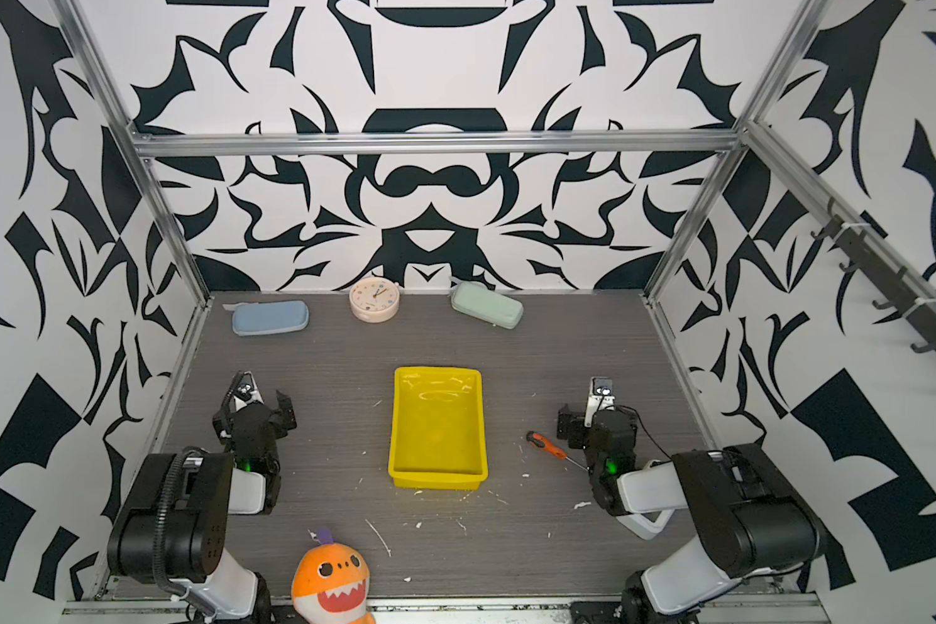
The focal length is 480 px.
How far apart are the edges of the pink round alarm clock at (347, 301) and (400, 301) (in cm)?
13.1
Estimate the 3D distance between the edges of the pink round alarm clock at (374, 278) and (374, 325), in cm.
13.4
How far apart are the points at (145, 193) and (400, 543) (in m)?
0.888
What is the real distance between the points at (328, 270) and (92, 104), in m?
0.575
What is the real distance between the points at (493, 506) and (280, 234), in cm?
78.0
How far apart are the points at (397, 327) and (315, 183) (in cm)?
38.3
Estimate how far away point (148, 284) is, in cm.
105.2
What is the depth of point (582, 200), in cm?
108.0
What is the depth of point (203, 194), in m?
1.056
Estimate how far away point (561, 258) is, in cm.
121.0
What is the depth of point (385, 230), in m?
1.142
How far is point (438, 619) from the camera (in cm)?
76.9
